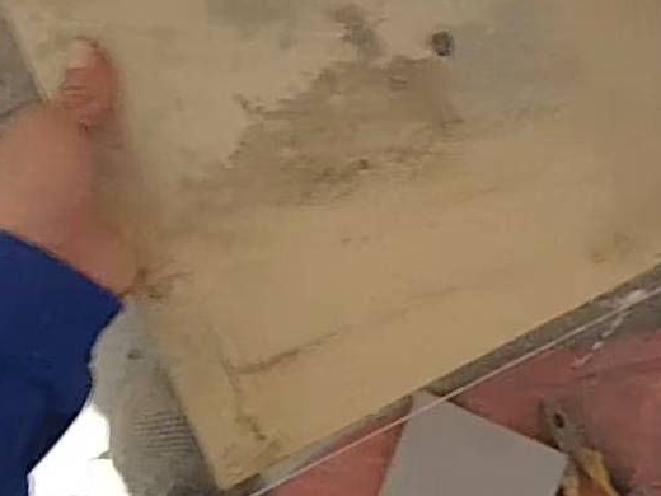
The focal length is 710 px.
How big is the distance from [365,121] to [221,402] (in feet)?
0.464

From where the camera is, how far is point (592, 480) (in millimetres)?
664

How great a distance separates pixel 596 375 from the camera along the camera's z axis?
664 mm

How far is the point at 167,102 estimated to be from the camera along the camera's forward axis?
13.10 inches

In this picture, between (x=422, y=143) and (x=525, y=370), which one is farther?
(x=525, y=370)

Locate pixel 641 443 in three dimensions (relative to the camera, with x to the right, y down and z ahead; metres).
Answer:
(0.289, 0.177, 0.657)

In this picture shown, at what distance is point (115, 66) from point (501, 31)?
0.182m

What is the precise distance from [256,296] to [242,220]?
0.115ft

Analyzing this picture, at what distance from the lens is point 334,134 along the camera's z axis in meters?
0.323

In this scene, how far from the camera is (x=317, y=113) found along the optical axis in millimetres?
325

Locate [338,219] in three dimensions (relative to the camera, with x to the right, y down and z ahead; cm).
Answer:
(0.5, -1.5, 32.4)

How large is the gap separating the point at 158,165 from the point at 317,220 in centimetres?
7.9

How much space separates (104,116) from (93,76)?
1.9cm

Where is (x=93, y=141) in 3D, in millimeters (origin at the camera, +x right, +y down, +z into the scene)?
(-109, -51, 336)

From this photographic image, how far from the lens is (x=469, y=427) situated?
0.687m

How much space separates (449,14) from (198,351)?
19.2cm

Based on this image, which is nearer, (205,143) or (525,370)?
(205,143)

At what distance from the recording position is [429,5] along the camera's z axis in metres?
0.318

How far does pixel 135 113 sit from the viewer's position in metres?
0.335

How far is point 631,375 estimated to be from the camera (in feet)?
2.153
